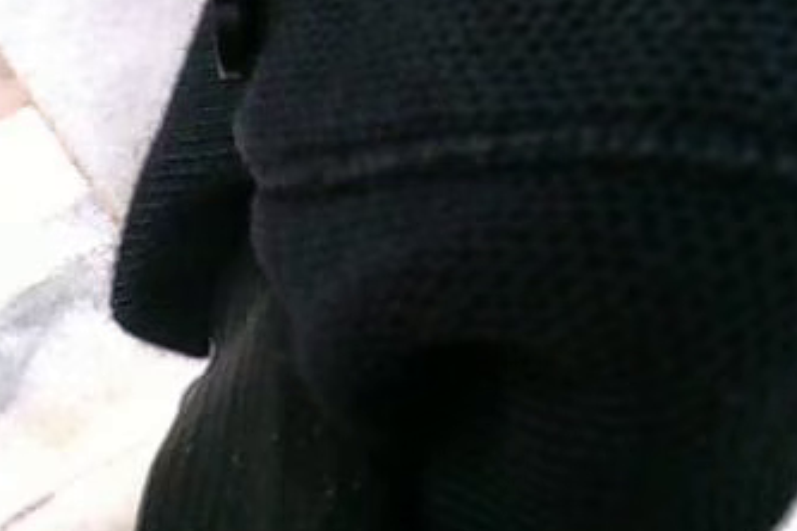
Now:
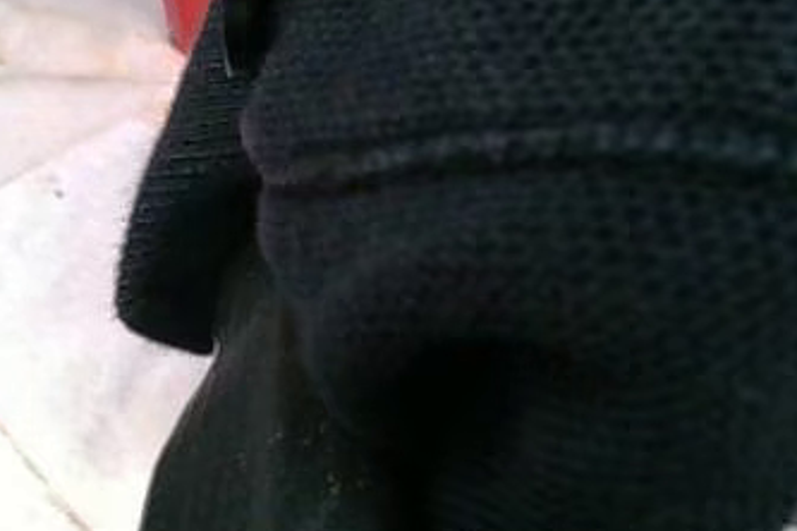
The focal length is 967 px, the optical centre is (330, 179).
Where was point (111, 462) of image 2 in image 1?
hidden
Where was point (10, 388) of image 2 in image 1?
[63, 86]
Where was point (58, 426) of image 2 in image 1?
[108, 129]
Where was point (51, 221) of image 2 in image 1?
out of view
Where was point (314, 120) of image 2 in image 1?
on the gripper
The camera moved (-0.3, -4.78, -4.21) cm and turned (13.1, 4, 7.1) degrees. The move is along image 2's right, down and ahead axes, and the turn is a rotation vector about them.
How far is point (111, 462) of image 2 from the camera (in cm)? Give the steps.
In image 1: hidden, so can't triangulate
Depth by eye ~ 87.0 cm
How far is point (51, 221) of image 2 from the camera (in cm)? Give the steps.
In image 1: out of view, so can't triangulate
Depth by eye ~ 100.6 cm
